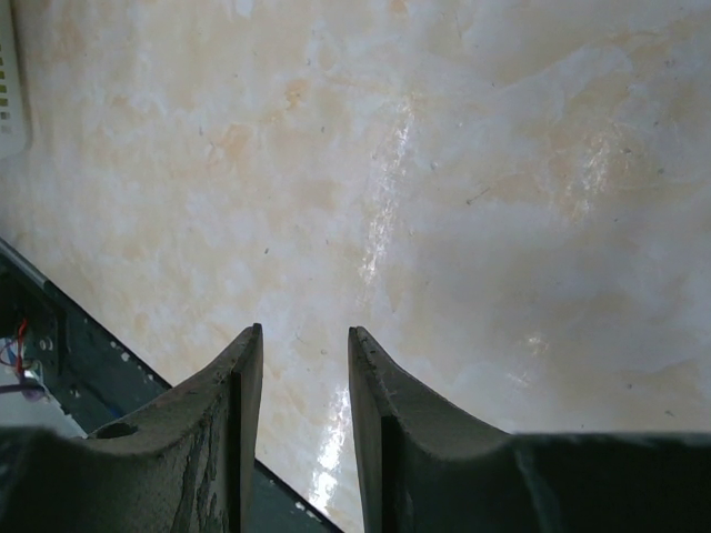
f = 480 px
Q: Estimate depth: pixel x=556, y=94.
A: 159 mm
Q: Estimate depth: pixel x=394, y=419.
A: 80 mm
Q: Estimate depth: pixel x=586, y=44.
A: 152 mm
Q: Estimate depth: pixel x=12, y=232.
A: 460 mm
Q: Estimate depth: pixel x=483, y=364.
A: 190 mm
